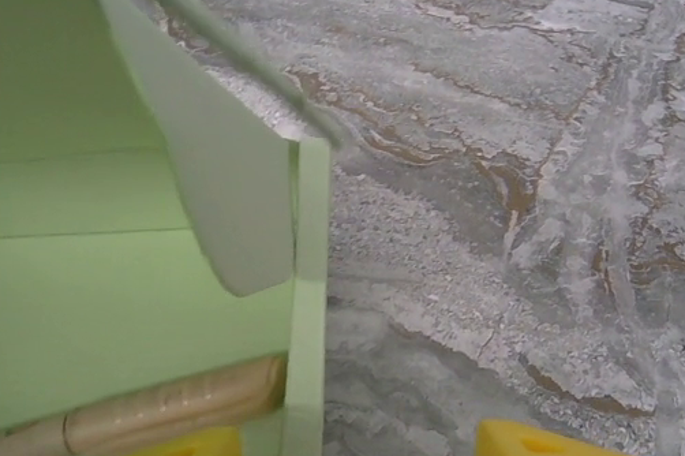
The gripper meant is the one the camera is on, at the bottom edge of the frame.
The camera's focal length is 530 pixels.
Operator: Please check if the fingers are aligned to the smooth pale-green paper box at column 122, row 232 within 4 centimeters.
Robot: No.
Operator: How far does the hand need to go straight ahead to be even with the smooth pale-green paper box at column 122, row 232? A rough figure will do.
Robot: 10 centimeters.
